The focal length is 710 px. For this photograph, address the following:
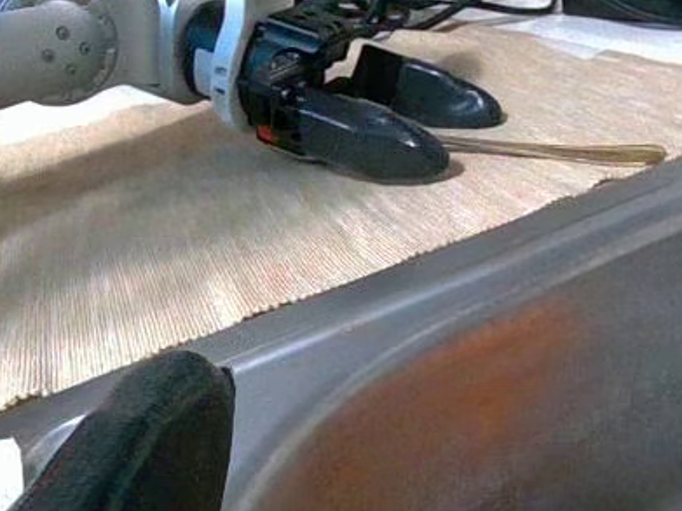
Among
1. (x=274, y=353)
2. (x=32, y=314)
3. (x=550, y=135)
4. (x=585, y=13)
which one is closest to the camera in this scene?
(x=274, y=353)

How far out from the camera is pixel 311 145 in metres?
0.324

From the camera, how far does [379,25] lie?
546 millimetres

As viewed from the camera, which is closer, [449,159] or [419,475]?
[419,475]

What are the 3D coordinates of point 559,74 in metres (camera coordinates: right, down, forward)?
(0.124, -0.104, 0.395)

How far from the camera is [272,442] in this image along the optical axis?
181 mm

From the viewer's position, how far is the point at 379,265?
243mm

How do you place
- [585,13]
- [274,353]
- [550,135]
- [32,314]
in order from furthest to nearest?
[585,13] > [550,135] > [32,314] > [274,353]

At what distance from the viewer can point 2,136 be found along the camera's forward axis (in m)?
0.494

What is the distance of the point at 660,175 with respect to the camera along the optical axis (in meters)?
0.263

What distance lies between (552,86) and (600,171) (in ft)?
0.399

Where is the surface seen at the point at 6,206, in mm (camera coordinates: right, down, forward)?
(-167, -24, 375)

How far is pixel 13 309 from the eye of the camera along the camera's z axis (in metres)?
0.270

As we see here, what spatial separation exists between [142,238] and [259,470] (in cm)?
15.7

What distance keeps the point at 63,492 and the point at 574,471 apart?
22.8 centimetres

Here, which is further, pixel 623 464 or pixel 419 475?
pixel 623 464

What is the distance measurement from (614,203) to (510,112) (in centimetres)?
11.9

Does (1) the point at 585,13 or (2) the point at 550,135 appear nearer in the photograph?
(2) the point at 550,135

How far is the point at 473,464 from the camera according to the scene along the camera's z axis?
228 millimetres

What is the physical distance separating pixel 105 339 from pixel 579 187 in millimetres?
179

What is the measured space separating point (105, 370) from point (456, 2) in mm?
410

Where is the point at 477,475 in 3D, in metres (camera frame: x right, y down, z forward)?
(0.046, 0.074, 0.230)

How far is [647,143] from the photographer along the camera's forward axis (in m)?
0.289
